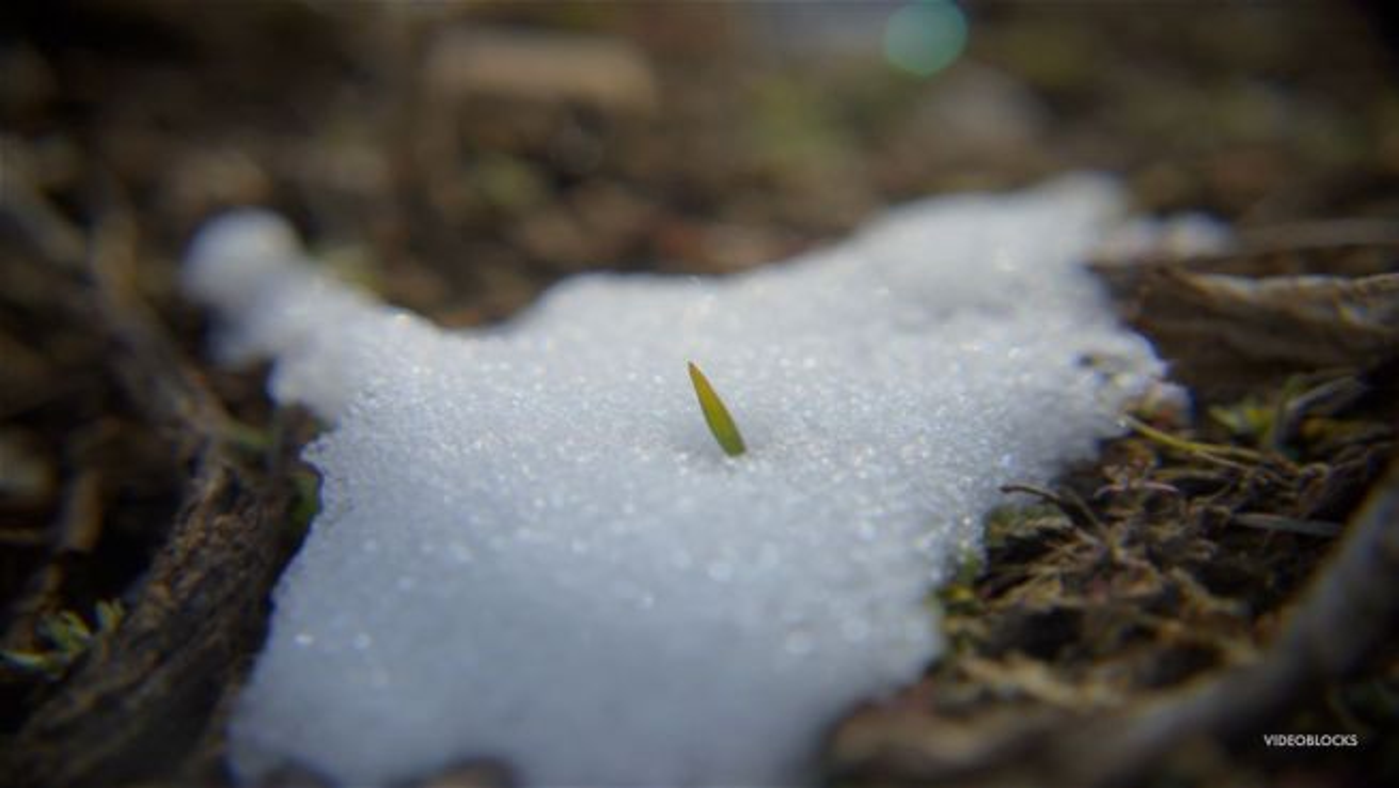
Q: The green sprout located at <716, 415> — depth?
(A) 32.9 cm (B) 57.9 cm (C) 18.7 cm (D) 10.6 cm
A: C
Q: I'm wondering how far the point at <1389, 522> is from the green sprout located at <716, 415>.
(A) 8.6 cm (B) 21.1 cm (C) 13.5 cm
A: A
Q: Tell me which of the point at <1389, 522> and the point at <1250, 317> is more distant from the lens.
(A) the point at <1250, 317> (B) the point at <1389, 522>
A: A
Q: How far off is the point at <524, 601> from whoever took this picture?
(A) 29.4 cm (B) 16.9 cm
A: B
